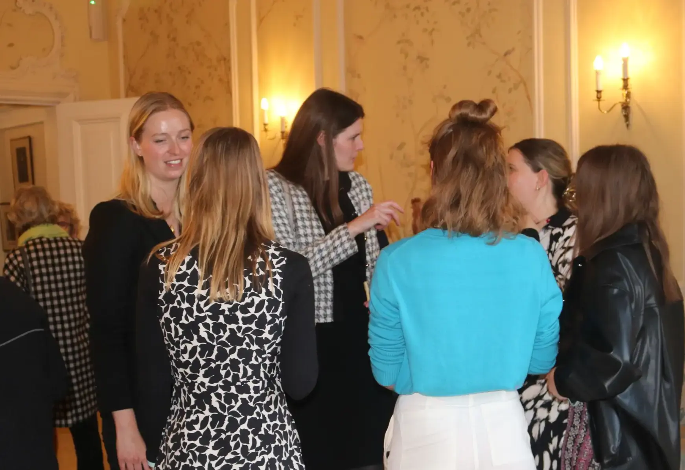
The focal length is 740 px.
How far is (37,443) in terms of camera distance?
1.79 metres

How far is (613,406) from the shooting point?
6.96 ft

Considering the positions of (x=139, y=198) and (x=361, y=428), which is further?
(x=361, y=428)

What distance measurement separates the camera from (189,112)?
22.9ft

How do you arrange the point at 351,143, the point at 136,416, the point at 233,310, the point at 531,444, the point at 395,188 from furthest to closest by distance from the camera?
the point at 395,188 → the point at 351,143 → the point at 531,444 → the point at 136,416 → the point at 233,310

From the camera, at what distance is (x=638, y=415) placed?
2.12 m

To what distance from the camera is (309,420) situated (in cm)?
267

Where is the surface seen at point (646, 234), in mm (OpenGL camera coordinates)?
(874, 1, -2119)

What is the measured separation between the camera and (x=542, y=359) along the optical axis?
1983mm

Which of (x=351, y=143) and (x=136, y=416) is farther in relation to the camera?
(x=351, y=143)

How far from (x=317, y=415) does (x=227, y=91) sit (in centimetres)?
454

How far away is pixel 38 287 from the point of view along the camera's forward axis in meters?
3.64

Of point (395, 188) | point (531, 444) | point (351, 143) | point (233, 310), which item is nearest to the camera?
point (233, 310)

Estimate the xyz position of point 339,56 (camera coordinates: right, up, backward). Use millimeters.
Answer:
(-23, 1365, -5629)

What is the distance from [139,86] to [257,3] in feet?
5.84

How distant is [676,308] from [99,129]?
5.62 metres

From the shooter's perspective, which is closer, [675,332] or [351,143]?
[675,332]

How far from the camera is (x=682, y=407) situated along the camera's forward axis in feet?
13.3

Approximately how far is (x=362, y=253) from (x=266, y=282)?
1147 mm

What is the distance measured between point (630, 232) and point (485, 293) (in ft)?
1.96

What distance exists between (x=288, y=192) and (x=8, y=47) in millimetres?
5242

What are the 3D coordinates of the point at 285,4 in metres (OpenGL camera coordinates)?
(-0.47, 1.89, -6.06)

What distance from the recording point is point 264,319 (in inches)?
65.3
